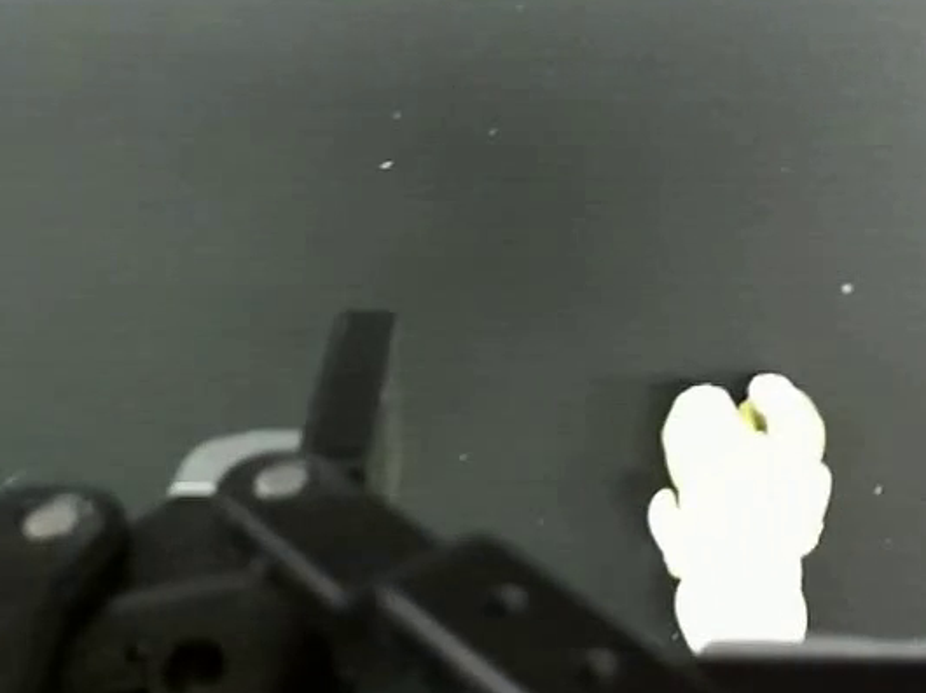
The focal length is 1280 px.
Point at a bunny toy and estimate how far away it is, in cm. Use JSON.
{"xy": [743, 521], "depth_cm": 34.6}
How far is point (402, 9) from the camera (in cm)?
31.5
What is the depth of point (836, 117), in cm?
31.6
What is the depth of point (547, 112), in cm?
32.1
